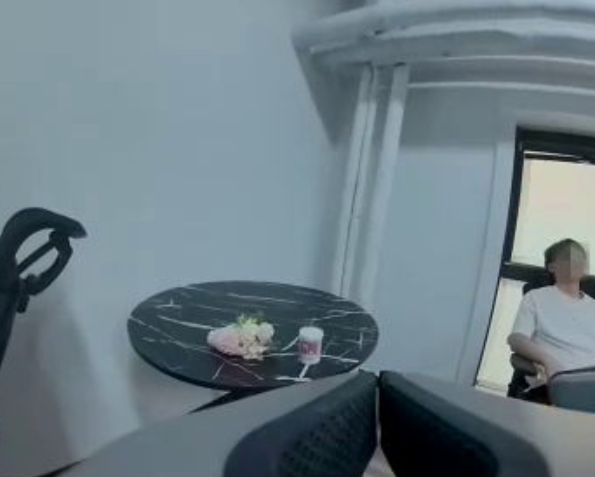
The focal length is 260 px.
> How far are the spot at pixel (538,305) and the spot at pixel (397,42) from each other, in centimetres? Number only.
156
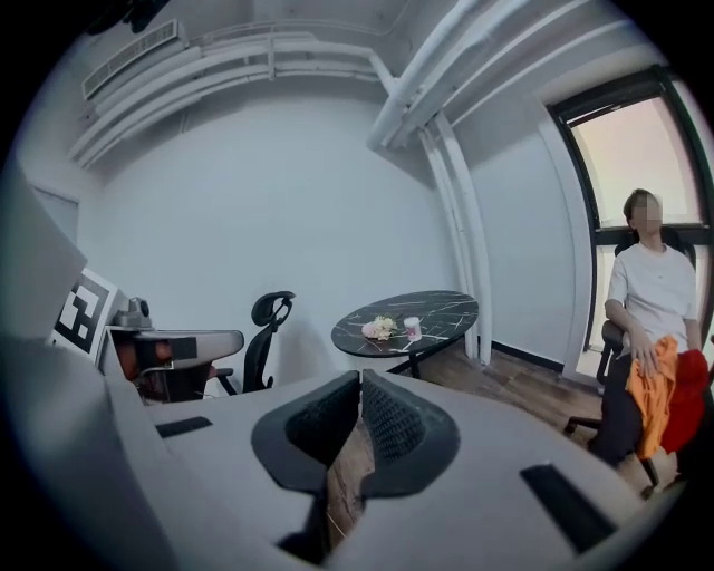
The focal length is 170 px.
> How far are the spot at pixel (455,250) and the spot at pixel (254,258) from each other, in centimetres? Number only.
150
